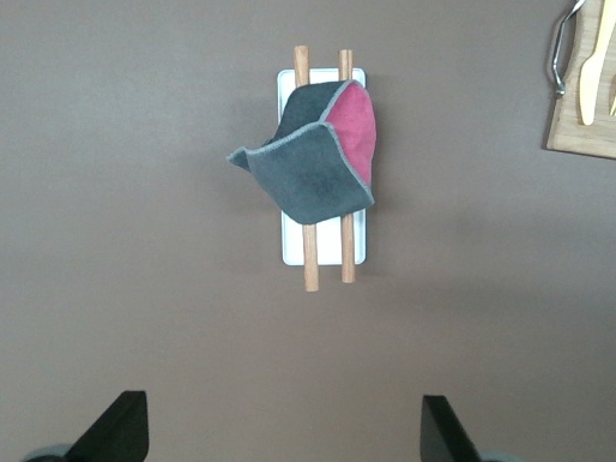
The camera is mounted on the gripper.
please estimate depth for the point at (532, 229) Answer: Its depth is about 592 mm.
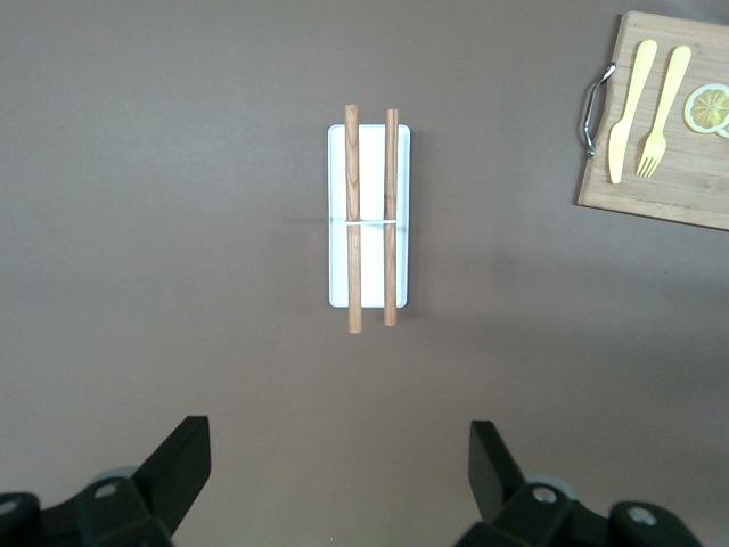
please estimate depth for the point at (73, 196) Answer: Its depth is about 592 mm.
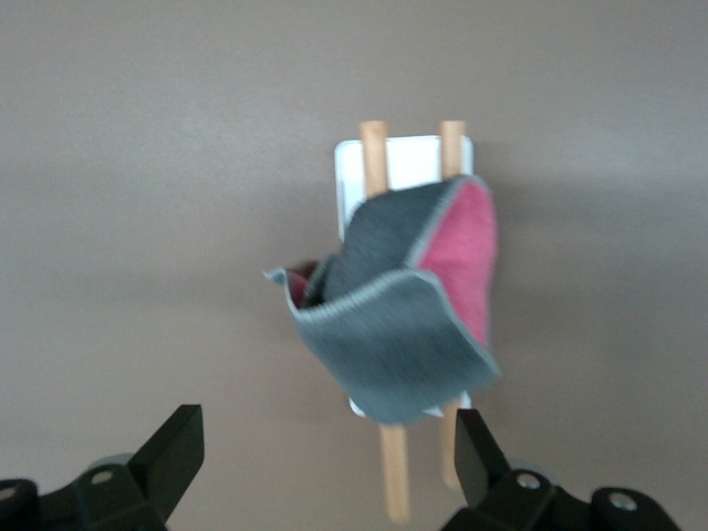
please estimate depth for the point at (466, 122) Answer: Its depth is about 340 mm.
